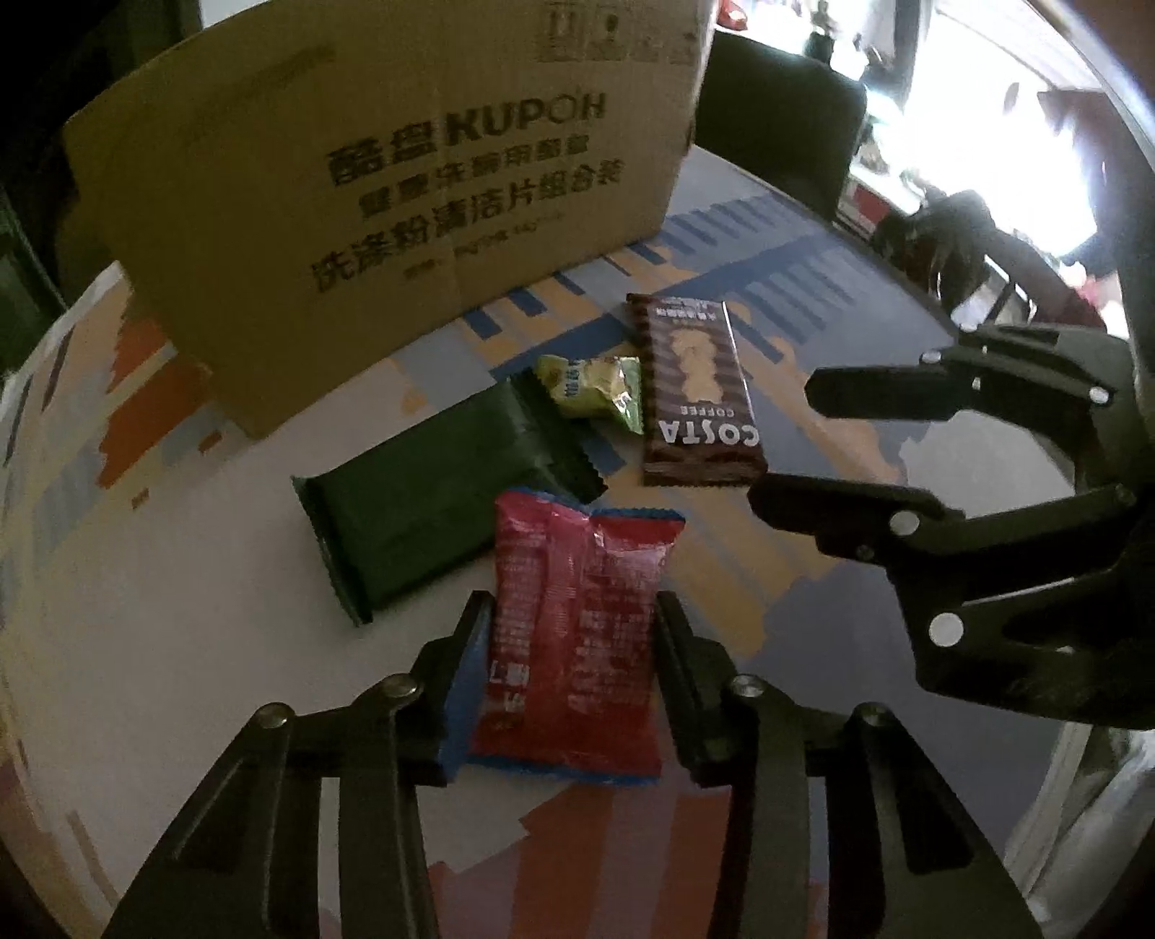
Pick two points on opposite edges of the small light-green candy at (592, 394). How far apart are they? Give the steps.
Real span: about 3.3 cm
Edge pixels: (548, 394), (641, 394)
Span in the image = 641 - 548 = 93 px
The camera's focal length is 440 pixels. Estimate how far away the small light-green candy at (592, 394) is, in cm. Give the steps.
Distance from the camera = focal length * real span / span in the image = 440 * 3.3 / 93 = 15.6 cm
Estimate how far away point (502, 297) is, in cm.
18.6
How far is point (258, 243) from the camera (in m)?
0.088
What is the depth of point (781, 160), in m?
0.463
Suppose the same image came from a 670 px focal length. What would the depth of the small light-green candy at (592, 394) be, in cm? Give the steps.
Distance from the camera = focal length * real span / span in the image = 670 * 3.3 / 93 = 23.8 cm
